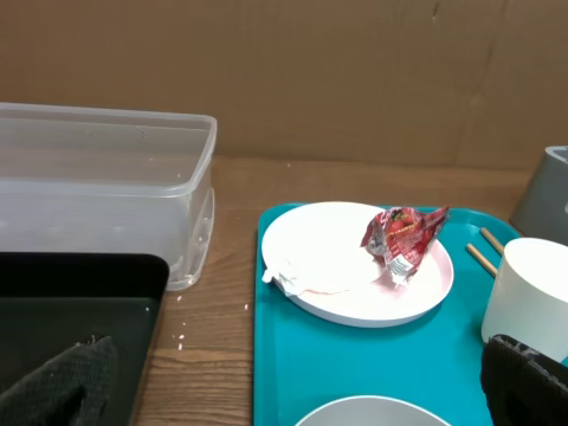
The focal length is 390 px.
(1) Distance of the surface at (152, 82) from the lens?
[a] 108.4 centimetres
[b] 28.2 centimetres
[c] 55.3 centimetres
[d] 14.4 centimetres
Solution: c
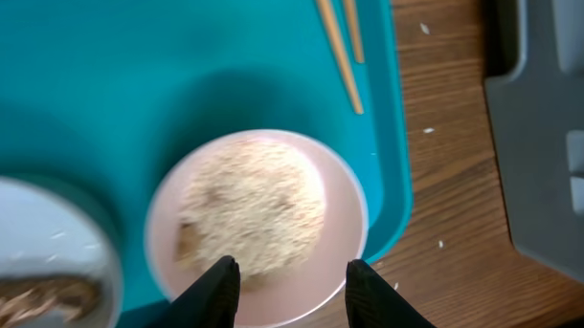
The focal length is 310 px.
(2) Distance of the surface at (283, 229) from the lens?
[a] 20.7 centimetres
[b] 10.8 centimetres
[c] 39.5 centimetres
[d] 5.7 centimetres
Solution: a
